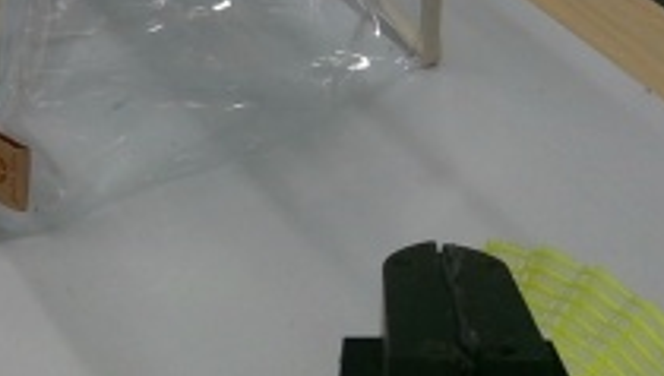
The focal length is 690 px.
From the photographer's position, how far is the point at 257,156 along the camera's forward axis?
329 mm

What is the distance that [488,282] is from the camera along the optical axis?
4.12 inches

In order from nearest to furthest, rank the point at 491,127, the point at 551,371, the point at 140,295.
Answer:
the point at 551,371, the point at 140,295, the point at 491,127

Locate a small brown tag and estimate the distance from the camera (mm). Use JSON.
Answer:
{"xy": [4, 169], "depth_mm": 272}

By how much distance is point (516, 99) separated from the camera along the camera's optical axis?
0.36 meters

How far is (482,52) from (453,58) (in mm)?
17

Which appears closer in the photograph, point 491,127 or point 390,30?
point 491,127

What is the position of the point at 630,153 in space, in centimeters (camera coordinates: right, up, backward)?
(14.9, 1.7, -33.5)

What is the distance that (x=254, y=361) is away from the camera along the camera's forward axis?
26.3cm

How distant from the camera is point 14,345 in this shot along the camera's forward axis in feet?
0.87

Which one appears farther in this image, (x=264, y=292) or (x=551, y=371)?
(x=264, y=292)

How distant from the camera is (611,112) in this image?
13.93 inches

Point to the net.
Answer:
(643, 358)

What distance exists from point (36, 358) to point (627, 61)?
354 mm

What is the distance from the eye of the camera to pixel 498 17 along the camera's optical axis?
0.40m

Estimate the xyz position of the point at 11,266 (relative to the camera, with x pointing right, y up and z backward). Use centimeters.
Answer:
(-13.0, -3.3, -28.8)

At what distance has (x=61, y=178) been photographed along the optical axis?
31.8 cm

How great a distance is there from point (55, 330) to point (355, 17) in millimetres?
228
